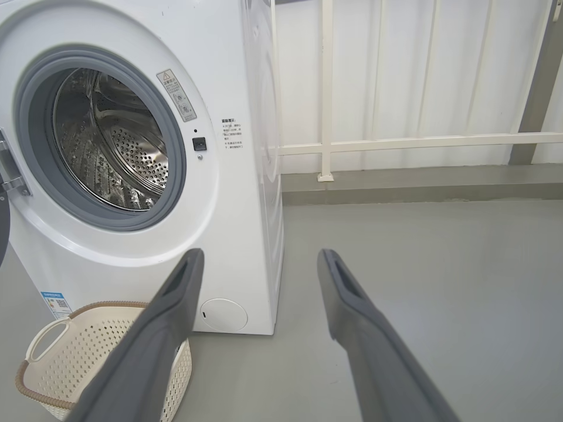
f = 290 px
depth order pixel (192, 139) vs pixel (427, 154) - farther: pixel (427, 154)
how much farther pixel (365, 106) is than pixel (488, 313): 1.7 ft
lens-to-pixel (291, 210) distance: 4.0 ft
measured depth of pixel (531, 145): 4.2 ft
